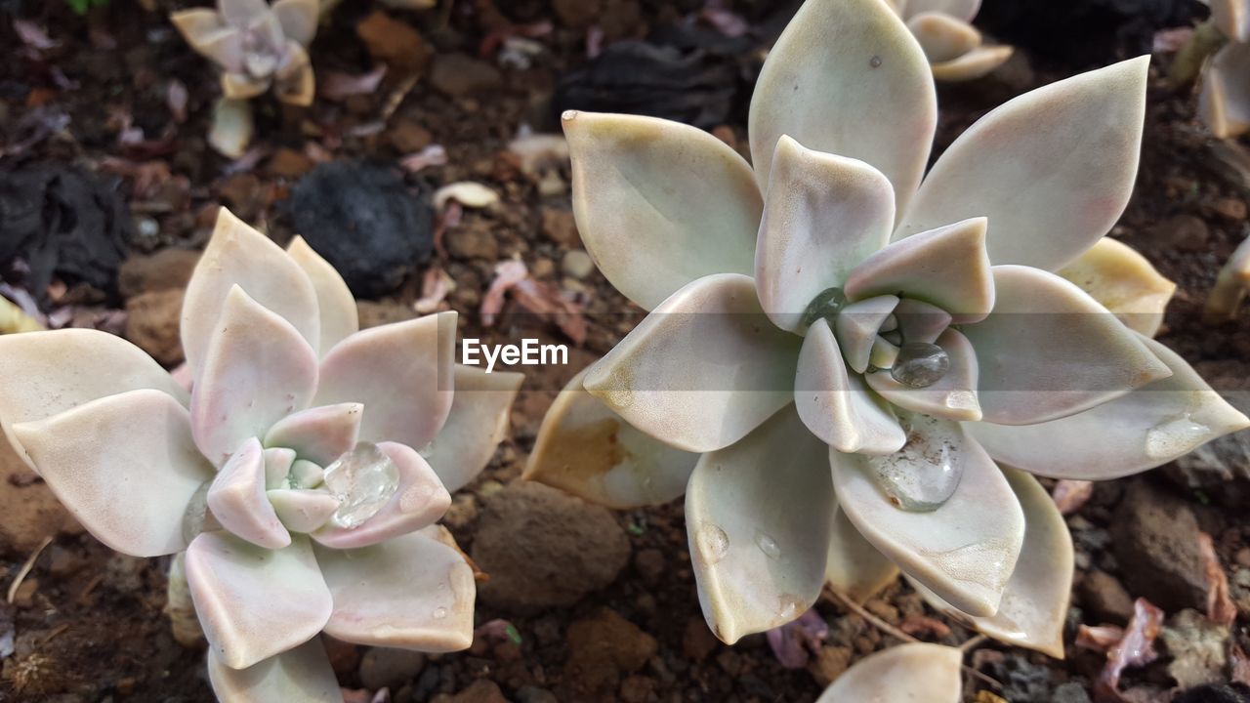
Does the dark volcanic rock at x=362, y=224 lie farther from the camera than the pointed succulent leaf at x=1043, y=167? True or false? True.
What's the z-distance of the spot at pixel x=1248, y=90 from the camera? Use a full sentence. The spot at pixel x=1248, y=90 appears at a camera distance of 21.2 cm.
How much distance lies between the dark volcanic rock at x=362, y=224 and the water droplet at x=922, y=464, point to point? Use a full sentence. The estimated distance from the water droplet at x=922, y=464 to the dark volcanic rock at x=362, y=224 is 11.9 cm.
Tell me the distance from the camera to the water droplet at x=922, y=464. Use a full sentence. The estimated depth of the water droplet at x=922, y=464 from the camera is 15.1 cm.
